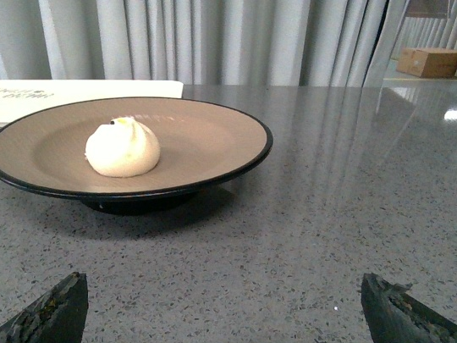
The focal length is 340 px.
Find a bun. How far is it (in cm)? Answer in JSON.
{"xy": [121, 148], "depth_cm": 24.5}
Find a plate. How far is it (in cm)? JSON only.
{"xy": [207, 135], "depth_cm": 32.2}
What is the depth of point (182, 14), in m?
0.616
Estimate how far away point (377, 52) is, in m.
0.652
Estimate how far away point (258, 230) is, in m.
0.239
